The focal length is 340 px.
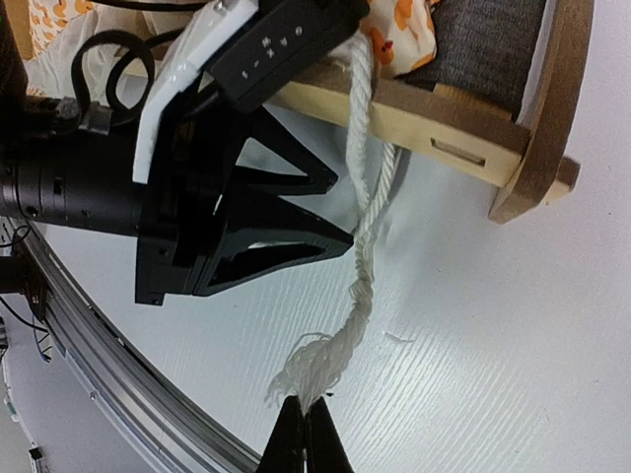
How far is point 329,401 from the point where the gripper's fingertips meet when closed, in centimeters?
13.3

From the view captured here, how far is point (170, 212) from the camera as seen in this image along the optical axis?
10.9 centimetres

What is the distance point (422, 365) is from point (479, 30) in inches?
6.96

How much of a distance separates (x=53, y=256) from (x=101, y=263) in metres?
0.163

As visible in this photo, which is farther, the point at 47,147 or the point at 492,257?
the point at 492,257

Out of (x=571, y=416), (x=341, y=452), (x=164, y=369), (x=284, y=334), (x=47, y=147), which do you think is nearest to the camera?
(x=341, y=452)

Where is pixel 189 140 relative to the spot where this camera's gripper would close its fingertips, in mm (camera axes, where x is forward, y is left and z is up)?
(29, 45, 89)

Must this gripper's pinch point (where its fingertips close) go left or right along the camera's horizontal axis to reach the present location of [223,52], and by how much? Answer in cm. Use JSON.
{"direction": "left", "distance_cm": 2.3}

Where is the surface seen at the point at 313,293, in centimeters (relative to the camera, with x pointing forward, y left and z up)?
(21.9, -0.3, -3.6)

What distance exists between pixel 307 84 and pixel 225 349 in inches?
8.31

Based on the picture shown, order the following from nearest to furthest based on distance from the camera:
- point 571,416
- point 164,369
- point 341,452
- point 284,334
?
point 341,452
point 571,416
point 284,334
point 164,369

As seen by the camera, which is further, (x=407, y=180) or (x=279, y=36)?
(x=407, y=180)

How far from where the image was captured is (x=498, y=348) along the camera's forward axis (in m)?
0.166

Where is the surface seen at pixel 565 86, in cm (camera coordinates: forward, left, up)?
(6.7, -6.9, 4.1)

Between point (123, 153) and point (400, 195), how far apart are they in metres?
0.150

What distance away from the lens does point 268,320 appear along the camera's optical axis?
0.768 feet

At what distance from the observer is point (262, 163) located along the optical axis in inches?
9.24

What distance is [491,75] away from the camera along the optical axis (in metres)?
0.100

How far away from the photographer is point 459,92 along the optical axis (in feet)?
0.353

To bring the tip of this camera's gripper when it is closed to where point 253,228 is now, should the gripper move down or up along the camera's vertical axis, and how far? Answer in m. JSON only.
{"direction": "up", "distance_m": 0.055}

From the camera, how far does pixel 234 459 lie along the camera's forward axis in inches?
9.61

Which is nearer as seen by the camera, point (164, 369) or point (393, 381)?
point (393, 381)

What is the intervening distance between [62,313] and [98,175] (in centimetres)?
39.3

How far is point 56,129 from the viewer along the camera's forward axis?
10.0cm

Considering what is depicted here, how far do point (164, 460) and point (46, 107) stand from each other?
333mm

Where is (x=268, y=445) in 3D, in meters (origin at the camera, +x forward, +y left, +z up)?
(0.067, 0.009, -0.047)

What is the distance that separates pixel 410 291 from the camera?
0.627 feet
